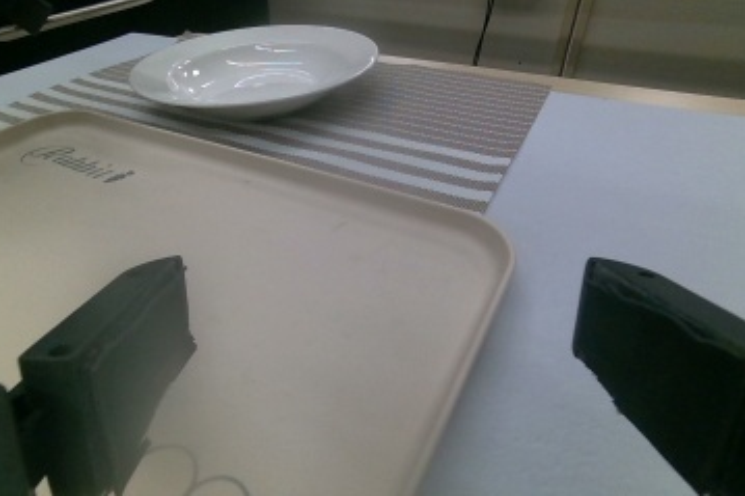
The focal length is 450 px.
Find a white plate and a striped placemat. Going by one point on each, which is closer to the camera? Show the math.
White plate: pixel (243, 73), depth ≈ 43.7 cm
Striped placemat: pixel (418, 131), depth ≈ 33.4 cm
Depths: 33.4 < 43.7
Closer: striped placemat
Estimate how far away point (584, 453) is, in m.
0.149
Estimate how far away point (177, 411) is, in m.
0.165
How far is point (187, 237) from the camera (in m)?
0.245
